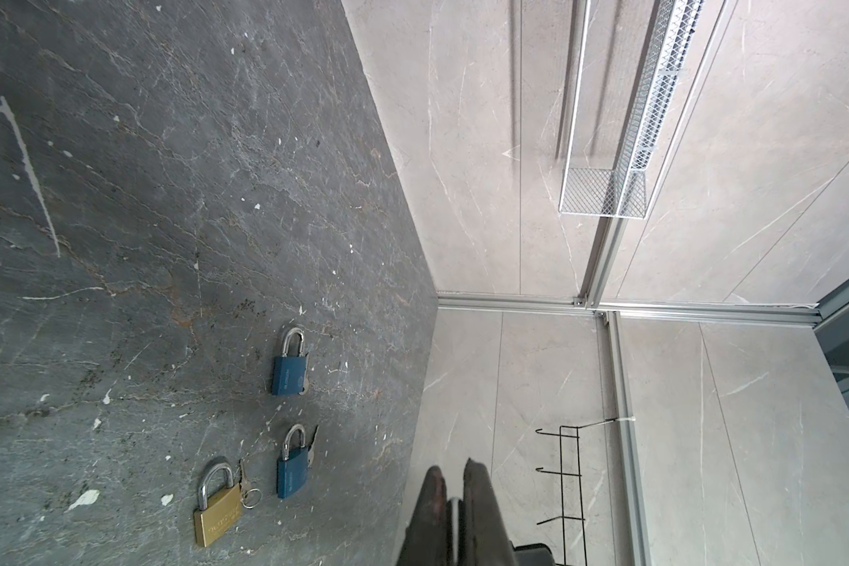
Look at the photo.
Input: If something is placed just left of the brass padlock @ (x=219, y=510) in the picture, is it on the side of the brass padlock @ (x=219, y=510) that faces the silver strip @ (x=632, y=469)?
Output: no
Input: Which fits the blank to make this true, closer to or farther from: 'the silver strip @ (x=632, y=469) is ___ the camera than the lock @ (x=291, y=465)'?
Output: farther from
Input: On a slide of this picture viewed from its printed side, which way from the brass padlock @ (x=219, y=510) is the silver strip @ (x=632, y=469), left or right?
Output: right
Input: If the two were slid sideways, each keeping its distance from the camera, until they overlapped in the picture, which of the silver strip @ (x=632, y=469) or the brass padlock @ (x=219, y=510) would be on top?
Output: the brass padlock
